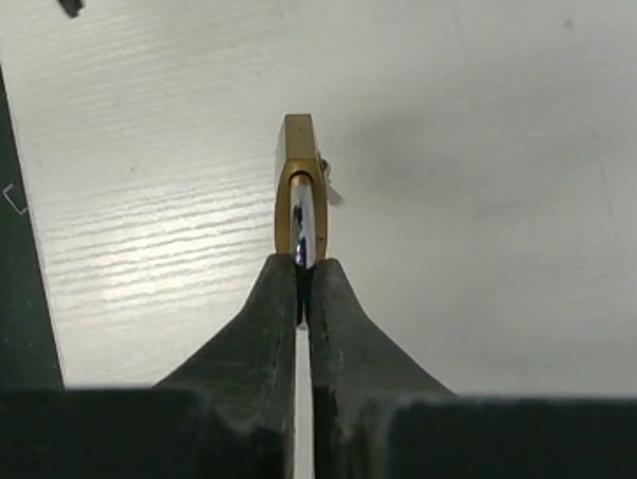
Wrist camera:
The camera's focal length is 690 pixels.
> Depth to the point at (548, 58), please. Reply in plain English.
The picture puts the point at (548, 58) at a depth of 28.3 centimetres.
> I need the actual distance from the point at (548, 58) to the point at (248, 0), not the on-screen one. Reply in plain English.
Measured in 3D, the distance from the point at (548, 58) to the point at (248, 0) is 12.7 centimetres.
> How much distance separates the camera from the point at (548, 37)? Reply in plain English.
From the lens, the point at (548, 37) is about 28.2 centimetres away.
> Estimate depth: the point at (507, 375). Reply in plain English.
The estimated depth of the point at (507, 375) from the camera is 29.2 centimetres.
